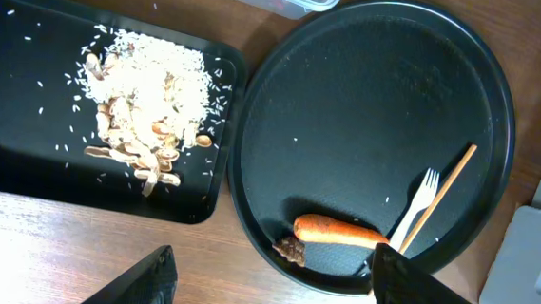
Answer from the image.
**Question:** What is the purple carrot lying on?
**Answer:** The carrot is orange, not purple, and it is lying on the round black tray.

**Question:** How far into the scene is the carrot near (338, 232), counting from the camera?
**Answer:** around 37.0cm

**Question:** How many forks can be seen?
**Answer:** There is one fork.

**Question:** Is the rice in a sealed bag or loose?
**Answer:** The rice is loose, spilled in a pile on the black tray.

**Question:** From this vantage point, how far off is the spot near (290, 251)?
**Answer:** around 36.9cm

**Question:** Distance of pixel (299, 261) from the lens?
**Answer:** around 37.1cm

